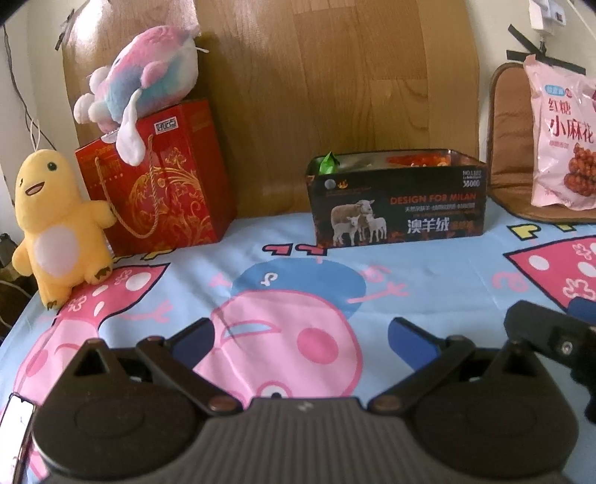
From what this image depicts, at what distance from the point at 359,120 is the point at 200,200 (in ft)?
0.828

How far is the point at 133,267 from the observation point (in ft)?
1.113

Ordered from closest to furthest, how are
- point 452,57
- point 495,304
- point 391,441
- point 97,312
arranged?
1. point 391,441
2. point 495,304
3. point 97,312
4. point 452,57

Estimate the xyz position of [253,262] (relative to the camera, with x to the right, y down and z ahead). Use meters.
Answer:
(-0.057, 0.007, 0.303)

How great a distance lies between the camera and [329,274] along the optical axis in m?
0.261

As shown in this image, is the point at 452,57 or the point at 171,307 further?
the point at 452,57

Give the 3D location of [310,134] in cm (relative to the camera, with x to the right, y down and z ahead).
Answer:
(0.9, -18.1, 38.7)

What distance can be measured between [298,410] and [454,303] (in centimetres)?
18.8

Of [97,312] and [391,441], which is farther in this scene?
[97,312]

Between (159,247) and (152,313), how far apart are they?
0.162 meters

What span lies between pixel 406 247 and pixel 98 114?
17.10 inches

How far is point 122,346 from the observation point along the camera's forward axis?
0.203 metres

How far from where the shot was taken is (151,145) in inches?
11.52

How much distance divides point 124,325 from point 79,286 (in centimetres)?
18.9

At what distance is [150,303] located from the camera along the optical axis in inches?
10.37

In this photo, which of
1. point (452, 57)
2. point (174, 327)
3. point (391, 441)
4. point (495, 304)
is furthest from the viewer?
point (452, 57)

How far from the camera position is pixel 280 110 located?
1.211ft

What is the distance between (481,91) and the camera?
0.310 metres

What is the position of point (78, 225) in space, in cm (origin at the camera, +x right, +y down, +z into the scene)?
(-30.9, -4.1, 28.4)

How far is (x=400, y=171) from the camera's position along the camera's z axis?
0.256m

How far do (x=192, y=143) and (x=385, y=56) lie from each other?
0.287 meters

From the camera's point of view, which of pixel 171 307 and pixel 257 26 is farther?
pixel 257 26

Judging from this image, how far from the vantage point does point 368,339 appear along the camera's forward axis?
0.189 m
